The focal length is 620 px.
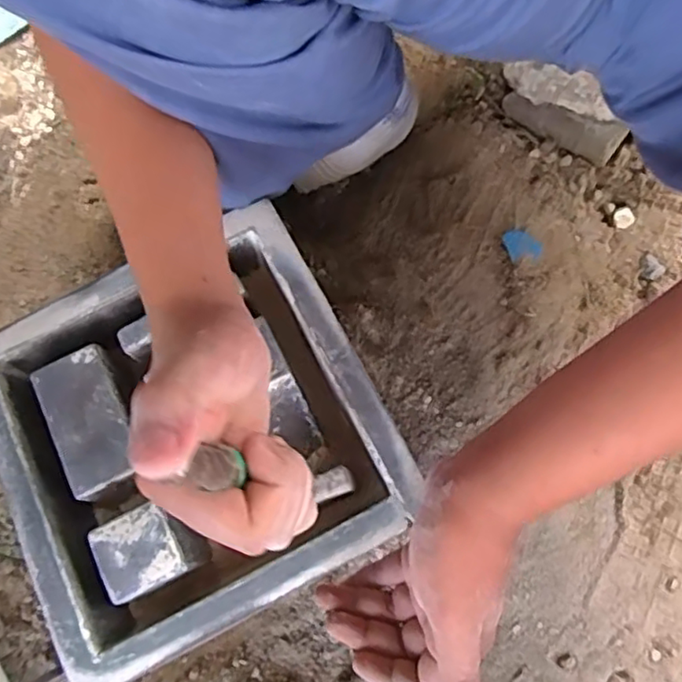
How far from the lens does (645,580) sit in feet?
1.592

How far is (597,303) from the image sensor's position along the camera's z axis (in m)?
0.538

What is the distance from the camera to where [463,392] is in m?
0.513

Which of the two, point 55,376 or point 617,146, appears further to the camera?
point 617,146

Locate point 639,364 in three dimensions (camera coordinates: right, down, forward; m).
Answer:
(0.140, 0.011, 0.298)

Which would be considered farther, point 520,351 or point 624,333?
point 520,351

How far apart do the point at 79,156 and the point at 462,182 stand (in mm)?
372

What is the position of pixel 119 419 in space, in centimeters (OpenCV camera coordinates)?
(-14.5, 5.1, 39.7)

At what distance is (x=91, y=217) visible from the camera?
583mm

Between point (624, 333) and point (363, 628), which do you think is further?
point (363, 628)

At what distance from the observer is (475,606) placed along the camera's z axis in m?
0.326

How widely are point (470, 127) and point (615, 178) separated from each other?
135 millimetres

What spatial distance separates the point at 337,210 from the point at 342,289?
0.270 ft

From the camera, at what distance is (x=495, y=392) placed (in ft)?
1.674

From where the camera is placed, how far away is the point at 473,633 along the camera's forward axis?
32.7 centimetres

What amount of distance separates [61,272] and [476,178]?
38.9 centimetres

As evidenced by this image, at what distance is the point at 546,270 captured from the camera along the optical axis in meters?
0.538

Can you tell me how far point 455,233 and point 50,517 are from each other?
38.8cm

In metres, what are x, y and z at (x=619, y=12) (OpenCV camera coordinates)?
(0.154, -0.182, 0.352)

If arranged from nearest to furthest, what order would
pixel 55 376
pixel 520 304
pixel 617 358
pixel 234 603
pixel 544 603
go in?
pixel 617 358 → pixel 234 603 → pixel 55 376 → pixel 544 603 → pixel 520 304

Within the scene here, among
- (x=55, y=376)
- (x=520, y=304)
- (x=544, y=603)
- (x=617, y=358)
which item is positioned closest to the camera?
(x=617, y=358)

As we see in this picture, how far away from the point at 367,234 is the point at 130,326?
0.234 m

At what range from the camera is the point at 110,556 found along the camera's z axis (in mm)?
373
